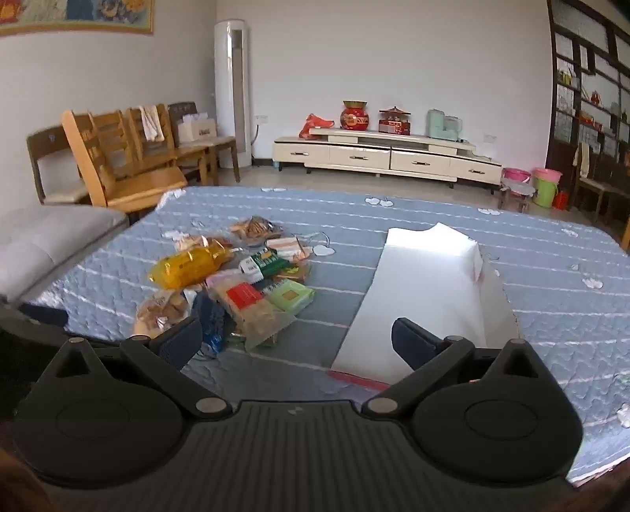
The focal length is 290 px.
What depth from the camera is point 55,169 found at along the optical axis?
51.16 inches

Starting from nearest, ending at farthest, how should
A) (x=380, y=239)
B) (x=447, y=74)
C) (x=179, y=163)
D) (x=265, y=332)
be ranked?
(x=265, y=332), (x=380, y=239), (x=179, y=163), (x=447, y=74)

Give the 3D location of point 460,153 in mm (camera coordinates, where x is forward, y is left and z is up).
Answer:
(2389, -1555, 925)

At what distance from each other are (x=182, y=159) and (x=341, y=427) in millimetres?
2178

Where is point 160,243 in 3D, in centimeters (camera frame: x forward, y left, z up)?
(51.8, 26.3, 1.2)

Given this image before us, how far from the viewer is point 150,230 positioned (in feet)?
1.884

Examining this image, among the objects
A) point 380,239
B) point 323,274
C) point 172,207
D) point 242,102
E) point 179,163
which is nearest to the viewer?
point 323,274

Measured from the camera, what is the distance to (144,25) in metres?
1.615

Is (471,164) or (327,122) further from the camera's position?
(327,122)

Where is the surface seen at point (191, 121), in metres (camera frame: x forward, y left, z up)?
(2.167, 0.896, 1.077)

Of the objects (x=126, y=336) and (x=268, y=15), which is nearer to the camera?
(x=126, y=336)

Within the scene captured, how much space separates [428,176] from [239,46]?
228.2 centimetres

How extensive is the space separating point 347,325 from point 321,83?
9.366ft

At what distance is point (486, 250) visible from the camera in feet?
1.537

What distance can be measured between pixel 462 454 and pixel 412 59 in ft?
10.042

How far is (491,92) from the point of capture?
2103 mm

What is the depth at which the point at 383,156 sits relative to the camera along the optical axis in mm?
2541

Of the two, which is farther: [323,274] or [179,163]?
[179,163]

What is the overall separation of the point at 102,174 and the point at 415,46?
110.23 inches

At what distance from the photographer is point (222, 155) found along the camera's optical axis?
282.6 centimetres

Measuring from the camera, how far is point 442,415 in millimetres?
48

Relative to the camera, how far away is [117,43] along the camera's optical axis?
1462 millimetres

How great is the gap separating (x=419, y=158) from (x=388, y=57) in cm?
104.8
